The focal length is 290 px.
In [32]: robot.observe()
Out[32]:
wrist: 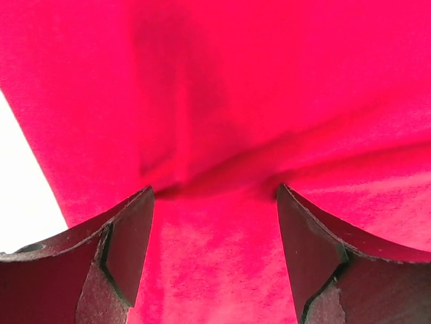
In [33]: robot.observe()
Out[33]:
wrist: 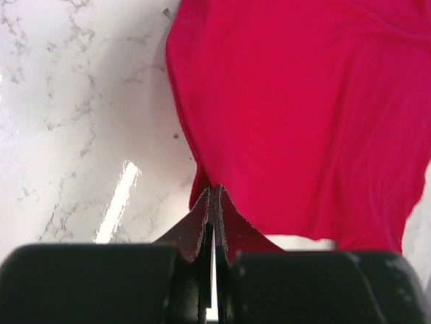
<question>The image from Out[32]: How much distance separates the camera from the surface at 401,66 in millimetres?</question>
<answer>The camera is 119 millimeters from the surface at 401,66.</answer>
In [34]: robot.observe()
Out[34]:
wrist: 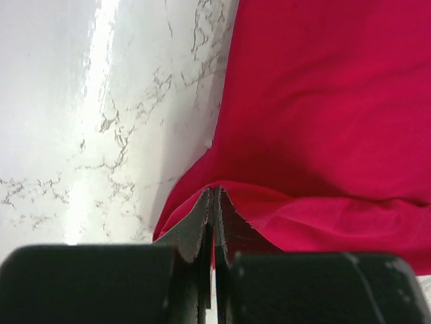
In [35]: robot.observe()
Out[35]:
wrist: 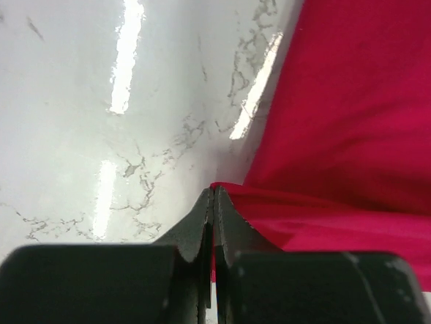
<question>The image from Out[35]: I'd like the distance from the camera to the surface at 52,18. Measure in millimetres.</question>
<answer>Roughly 116 millimeters from the viewpoint.</answer>
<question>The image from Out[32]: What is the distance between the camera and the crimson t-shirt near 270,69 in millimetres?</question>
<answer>123 millimeters, roughly.</answer>
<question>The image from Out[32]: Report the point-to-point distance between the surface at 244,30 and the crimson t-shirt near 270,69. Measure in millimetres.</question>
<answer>approx 20 millimeters</answer>
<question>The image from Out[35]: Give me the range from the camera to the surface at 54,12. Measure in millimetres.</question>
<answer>I'd say 115 millimeters.</answer>
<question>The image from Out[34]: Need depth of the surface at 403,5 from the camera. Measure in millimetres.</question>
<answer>Depth: 168 millimeters.</answer>
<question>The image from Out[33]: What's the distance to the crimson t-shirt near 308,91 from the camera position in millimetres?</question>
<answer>Approximately 342 millimeters.</answer>
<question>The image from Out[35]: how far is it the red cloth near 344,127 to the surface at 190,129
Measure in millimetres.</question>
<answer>Around 84 millimeters.</answer>
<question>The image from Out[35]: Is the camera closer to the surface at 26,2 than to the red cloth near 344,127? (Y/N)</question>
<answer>Y</answer>
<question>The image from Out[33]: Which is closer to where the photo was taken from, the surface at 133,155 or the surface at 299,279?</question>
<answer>The surface at 299,279 sits closer.</answer>
